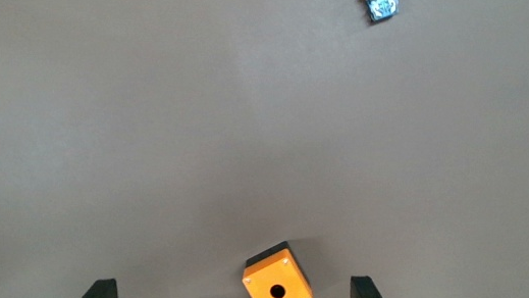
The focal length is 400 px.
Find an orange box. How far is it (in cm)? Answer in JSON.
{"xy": [276, 285], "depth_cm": 54.8}
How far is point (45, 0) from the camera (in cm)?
56.7
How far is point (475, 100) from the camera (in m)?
0.553
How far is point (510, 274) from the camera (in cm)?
58.3
